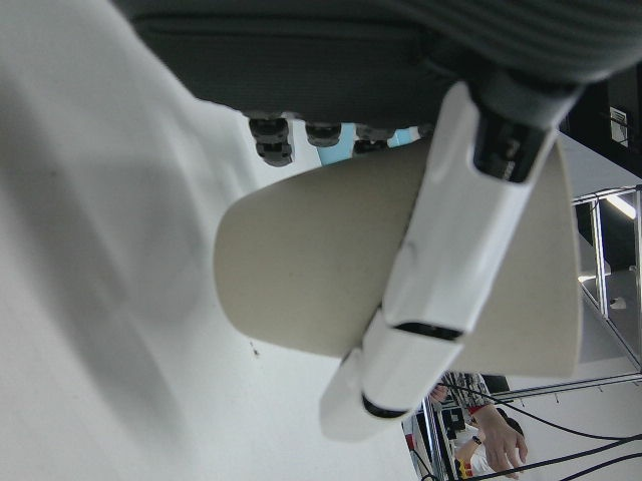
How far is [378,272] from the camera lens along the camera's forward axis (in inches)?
4.61

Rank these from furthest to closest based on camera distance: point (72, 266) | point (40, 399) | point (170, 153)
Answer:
point (170, 153) > point (72, 266) > point (40, 399)

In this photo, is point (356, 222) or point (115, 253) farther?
point (115, 253)

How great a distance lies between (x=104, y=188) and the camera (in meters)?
0.159

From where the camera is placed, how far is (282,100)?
0.345ft

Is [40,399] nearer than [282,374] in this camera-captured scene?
Yes

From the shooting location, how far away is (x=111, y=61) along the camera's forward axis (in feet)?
0.585

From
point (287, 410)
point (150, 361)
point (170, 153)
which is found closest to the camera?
point (150, 361)

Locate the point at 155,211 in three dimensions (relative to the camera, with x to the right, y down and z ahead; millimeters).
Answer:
(-67, -11, 186)

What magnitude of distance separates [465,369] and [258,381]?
0.438ft

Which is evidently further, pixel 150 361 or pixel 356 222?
pixel 150 361

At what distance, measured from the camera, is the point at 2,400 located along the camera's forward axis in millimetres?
108

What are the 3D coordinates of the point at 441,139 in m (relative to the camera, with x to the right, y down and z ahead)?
(0.023, -0.019, 0.091)

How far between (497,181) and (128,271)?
5.02 inches

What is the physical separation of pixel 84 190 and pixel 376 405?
0.112 m

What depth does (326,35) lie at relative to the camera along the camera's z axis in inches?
3.43

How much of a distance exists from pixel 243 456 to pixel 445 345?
0.492 ft

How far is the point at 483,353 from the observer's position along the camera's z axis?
120 millimetres

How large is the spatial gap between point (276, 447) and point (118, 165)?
164 millimetres

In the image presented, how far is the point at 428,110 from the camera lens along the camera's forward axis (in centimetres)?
10.9

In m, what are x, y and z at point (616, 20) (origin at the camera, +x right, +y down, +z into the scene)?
(0.047, -0.035, 0.074)

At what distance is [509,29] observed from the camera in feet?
0.244

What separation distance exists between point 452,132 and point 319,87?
0.030 m
